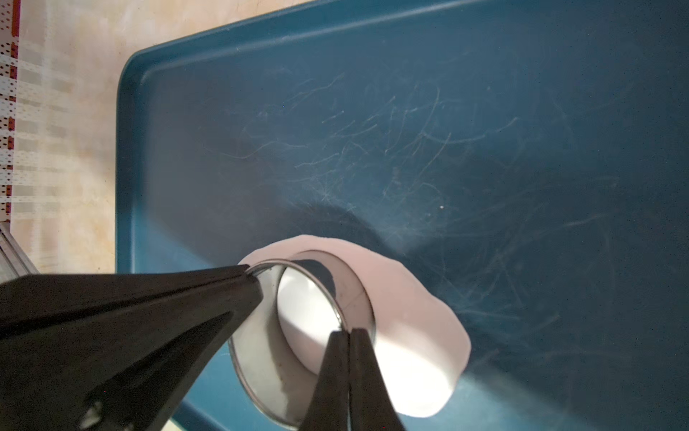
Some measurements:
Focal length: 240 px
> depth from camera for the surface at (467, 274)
~10.4 centimetres
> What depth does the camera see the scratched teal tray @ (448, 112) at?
~10.5 centimetres
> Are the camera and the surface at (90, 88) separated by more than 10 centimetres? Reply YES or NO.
YES
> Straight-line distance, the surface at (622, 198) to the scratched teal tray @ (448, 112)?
~6.6 centimetres
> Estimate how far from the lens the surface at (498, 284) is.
~9.9 centimetres
